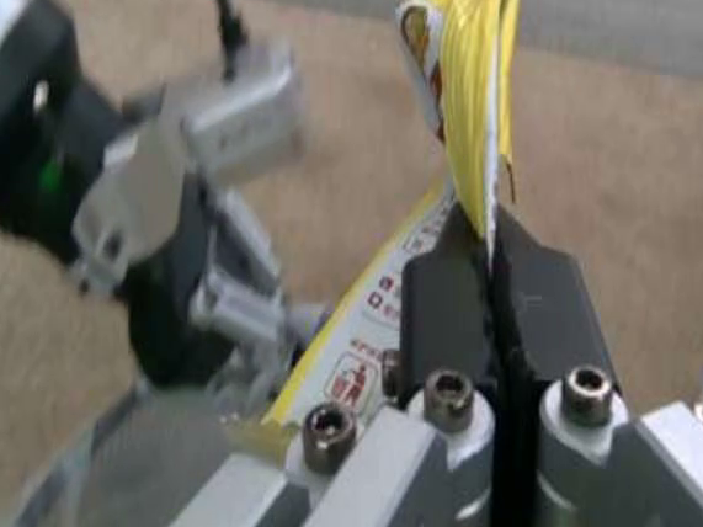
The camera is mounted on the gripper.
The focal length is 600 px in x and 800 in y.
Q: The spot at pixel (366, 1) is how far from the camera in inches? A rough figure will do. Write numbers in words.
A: forty-one inches
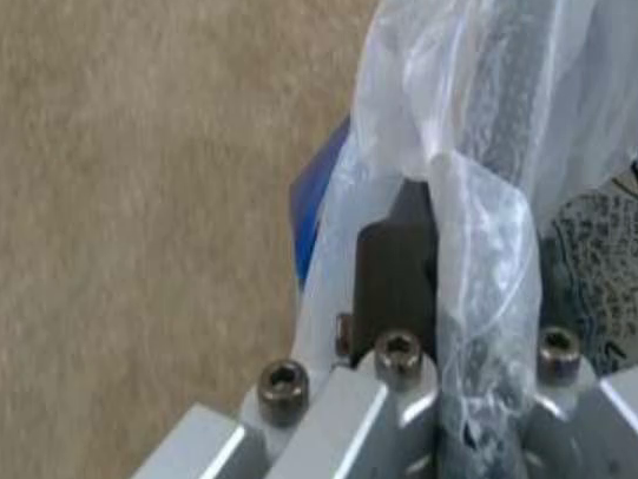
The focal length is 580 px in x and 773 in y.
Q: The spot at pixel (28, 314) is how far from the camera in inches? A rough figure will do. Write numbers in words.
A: fourteen inches
